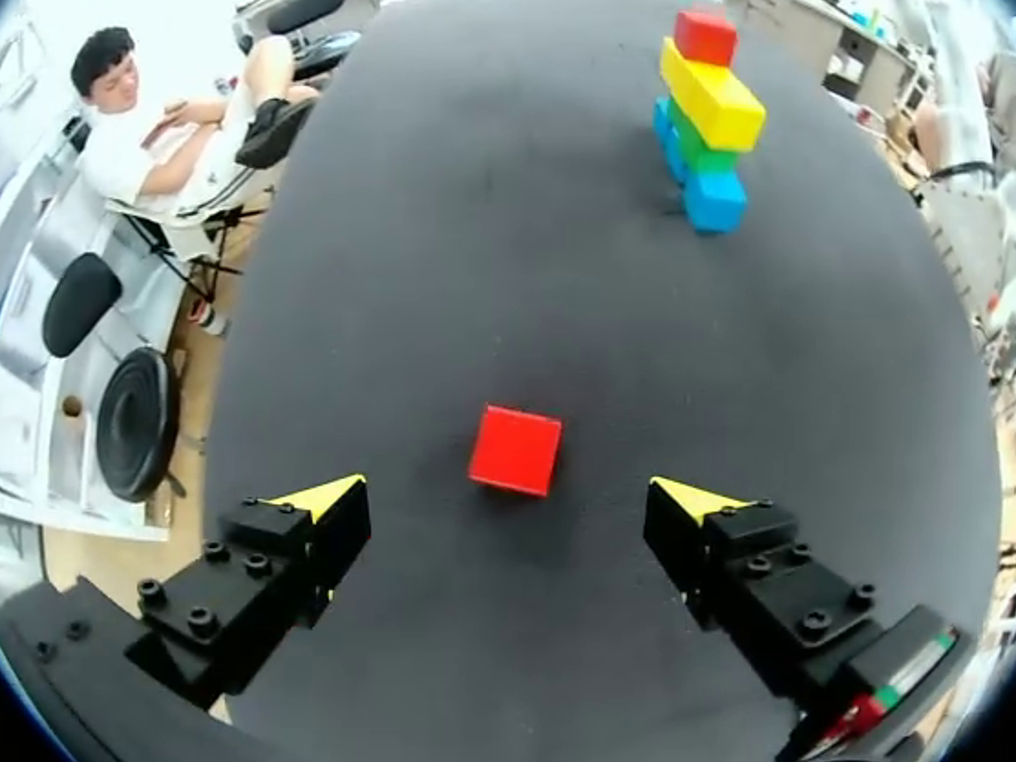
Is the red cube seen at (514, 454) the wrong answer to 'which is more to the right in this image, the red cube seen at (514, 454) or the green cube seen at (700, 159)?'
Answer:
Yes.
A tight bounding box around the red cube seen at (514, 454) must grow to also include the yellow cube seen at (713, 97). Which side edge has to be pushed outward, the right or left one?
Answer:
Right.
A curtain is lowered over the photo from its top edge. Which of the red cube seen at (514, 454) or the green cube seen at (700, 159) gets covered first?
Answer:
The green cube.
